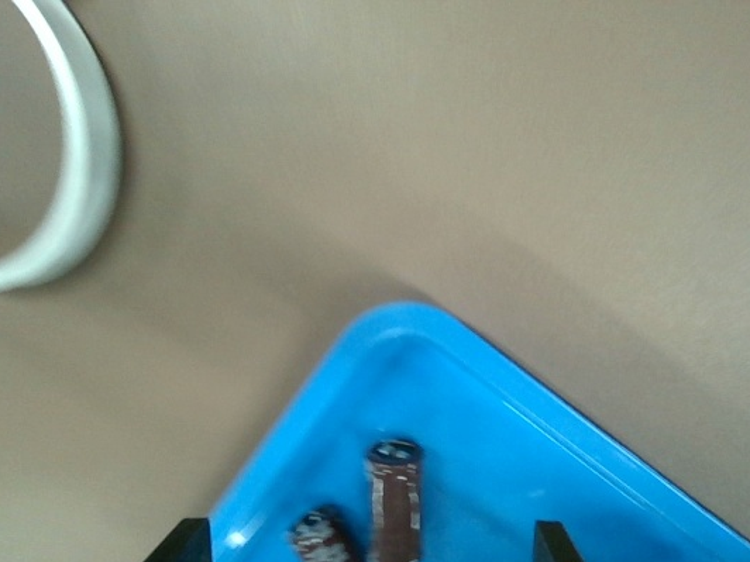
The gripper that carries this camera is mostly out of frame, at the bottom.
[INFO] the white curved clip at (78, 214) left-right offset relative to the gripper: 6 inches left
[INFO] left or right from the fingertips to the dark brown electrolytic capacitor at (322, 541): left
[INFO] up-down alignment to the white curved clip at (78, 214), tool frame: 5 inches up
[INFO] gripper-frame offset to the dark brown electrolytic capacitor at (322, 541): 1 inch left, 2 inches down, 4 inches forward
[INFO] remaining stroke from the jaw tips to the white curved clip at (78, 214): 4 inches
